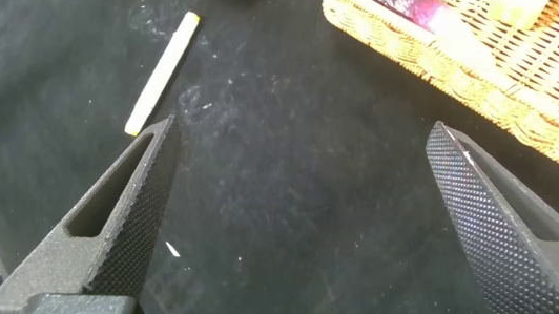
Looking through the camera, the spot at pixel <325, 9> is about 320 mm away.
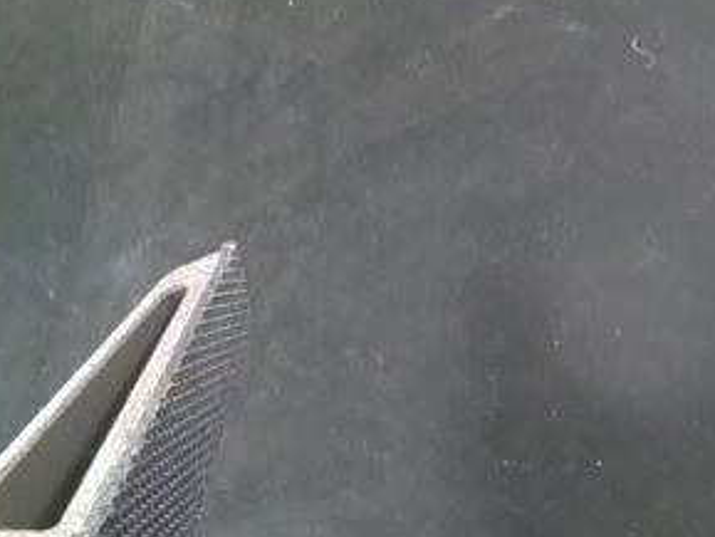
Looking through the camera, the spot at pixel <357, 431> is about 200 mm away.
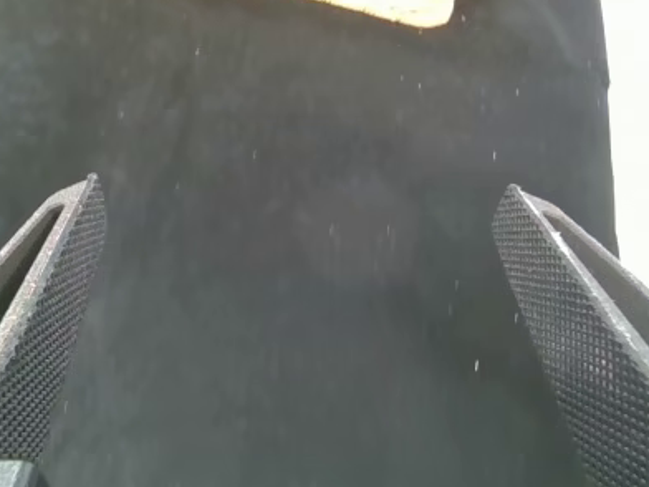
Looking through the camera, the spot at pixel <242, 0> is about 403 mm away.
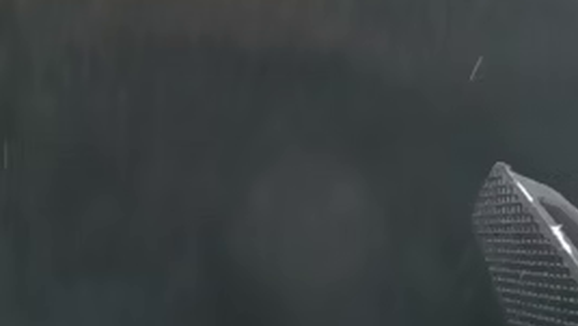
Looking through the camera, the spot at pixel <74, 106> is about 304 mm away.
